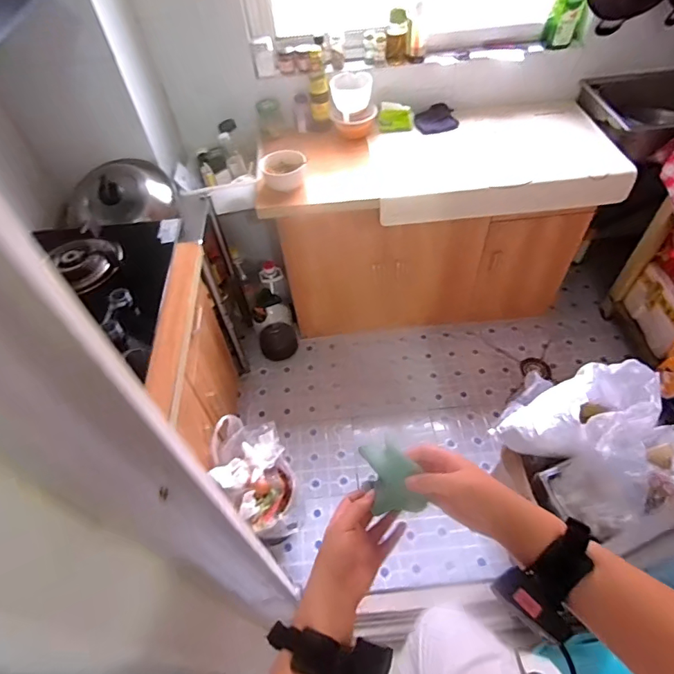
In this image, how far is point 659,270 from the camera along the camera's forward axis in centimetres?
158.1

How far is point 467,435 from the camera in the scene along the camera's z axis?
5.288 ft

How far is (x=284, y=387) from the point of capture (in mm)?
1826

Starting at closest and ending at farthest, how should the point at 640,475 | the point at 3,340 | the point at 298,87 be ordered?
the point at 3,340 → the point at 640,475 → the point at 298,87

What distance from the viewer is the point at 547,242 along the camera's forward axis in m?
1.65

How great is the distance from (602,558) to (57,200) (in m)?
1.57

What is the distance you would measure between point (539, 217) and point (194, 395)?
4.095 feet

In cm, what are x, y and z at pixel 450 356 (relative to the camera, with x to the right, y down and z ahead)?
(46.7, 8.1, 182.1)

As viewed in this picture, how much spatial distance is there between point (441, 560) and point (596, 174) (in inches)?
50.01

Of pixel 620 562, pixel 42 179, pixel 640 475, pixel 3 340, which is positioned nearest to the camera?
pixel 3 340

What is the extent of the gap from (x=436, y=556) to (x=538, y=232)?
113.9 cm

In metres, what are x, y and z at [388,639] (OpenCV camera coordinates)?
(0.152, 0.891, 1.308)

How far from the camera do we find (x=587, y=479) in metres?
1.04

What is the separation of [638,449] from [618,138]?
3.560 feet

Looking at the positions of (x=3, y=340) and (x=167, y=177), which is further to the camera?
(x=167, y=177)

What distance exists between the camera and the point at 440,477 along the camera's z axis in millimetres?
491

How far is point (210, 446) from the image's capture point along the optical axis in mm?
1253

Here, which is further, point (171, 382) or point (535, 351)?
point (535, 351)

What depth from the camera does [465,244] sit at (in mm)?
1590

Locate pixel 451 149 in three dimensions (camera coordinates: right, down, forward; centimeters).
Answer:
(41.5, -67.8, 160.6)

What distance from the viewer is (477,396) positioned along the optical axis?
1751 millimetres

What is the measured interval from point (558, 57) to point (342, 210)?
0.96 meters
